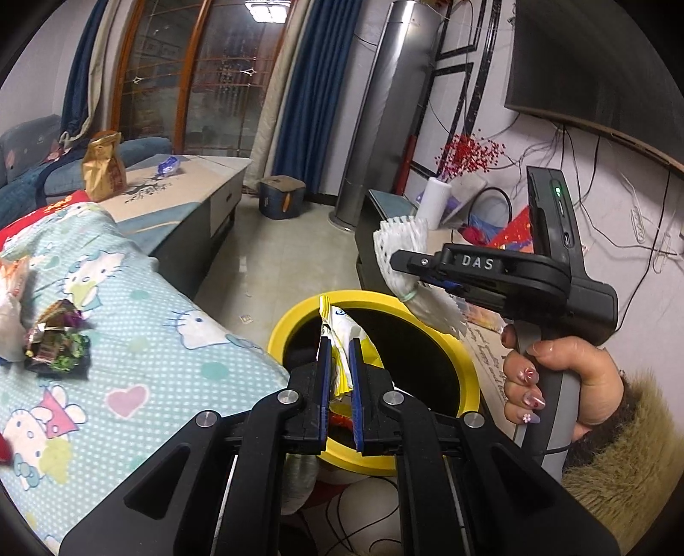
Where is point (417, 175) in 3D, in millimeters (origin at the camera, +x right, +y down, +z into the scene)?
(520, -712, 1609)

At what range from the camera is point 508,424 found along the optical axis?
329 millimetres

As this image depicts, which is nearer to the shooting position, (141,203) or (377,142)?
(141,203)

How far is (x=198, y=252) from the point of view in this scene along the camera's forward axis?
2.955 ft

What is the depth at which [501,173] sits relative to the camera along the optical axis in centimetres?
81.5

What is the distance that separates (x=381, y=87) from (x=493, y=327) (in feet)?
5.047

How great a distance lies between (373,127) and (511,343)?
1648 millimetres

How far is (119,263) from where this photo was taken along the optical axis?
229mm

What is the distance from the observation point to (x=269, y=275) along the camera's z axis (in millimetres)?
1224

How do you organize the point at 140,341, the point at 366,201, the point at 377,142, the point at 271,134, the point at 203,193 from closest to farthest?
the point at 140,341 → the point at 203,193 → the point at 366,201 → the point at 377,142 → the point at 271,134

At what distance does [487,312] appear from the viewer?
0.556 meters

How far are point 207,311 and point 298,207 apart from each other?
3.544 feet

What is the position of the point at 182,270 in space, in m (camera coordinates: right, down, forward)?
(-0.519, -0.037, 0.752)

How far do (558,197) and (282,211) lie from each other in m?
1.708

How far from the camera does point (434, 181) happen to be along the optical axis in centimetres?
87.4

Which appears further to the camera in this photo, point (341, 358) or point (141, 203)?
point (141, 203)

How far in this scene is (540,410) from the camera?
11.3cm

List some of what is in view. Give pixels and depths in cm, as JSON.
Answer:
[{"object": "foam sleeve", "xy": [401, 240], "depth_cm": 22.2}, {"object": "yellow-rimmed trash bin", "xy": [463, 364], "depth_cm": 31.8}, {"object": "cartoon-print cloth", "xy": [141, 325], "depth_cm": 18.4}]
